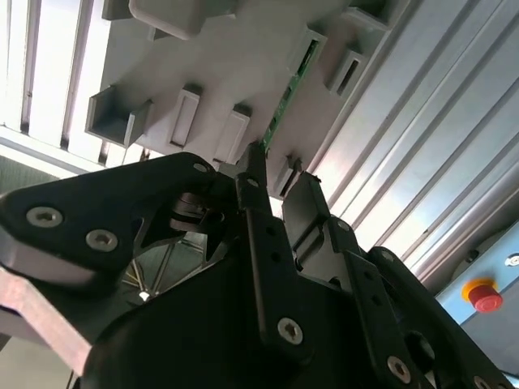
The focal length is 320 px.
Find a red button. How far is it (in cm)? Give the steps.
Position in the image: (485, 299)
Edges: (474, 306), (496, 291)
Apparent span = sqrt((496 - 474)**2 + (306 - 291)**2) = 27 px
True span ~ 2.7 cm
Distance = focal length * true span / apparent span = 320 * 2.7 / 27 = 32.0 cm
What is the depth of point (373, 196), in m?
0.34
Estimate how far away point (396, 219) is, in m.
0.36
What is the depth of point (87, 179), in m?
0.08
